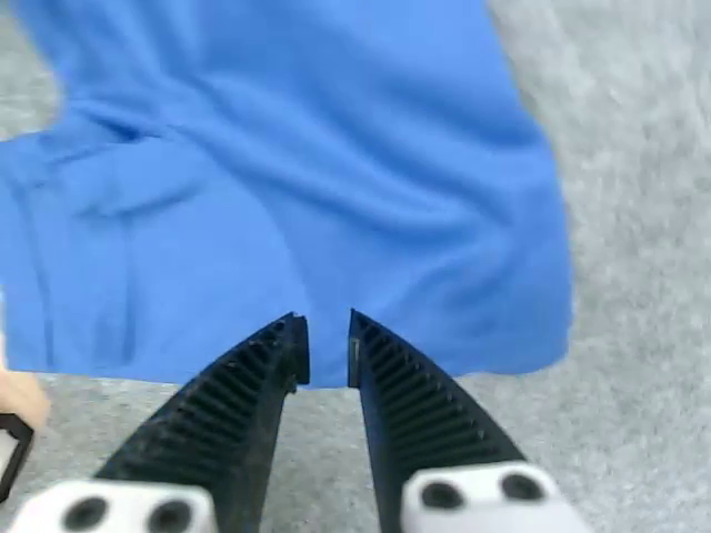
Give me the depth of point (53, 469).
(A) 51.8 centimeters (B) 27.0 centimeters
(B) 27.0 centimeters
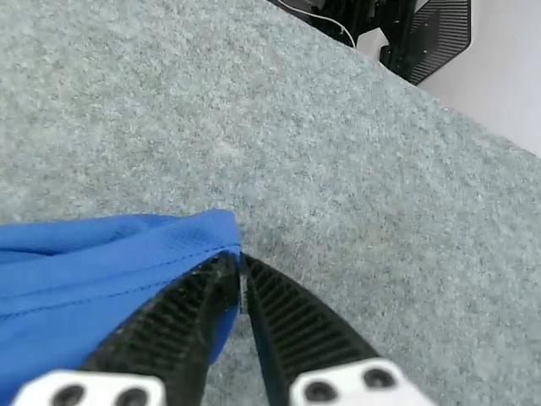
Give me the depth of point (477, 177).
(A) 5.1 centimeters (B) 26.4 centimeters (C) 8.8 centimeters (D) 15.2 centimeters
(B) 26.4 centimeters
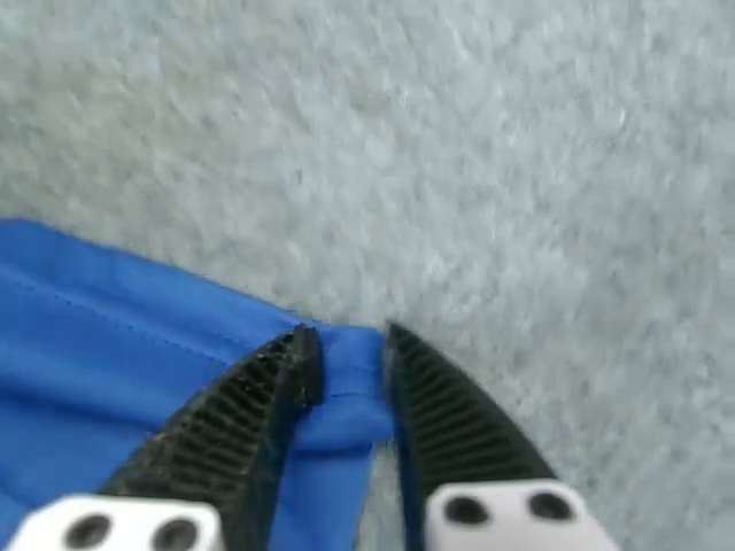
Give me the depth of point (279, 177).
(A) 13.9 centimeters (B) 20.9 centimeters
(A) 13.9 centimeters
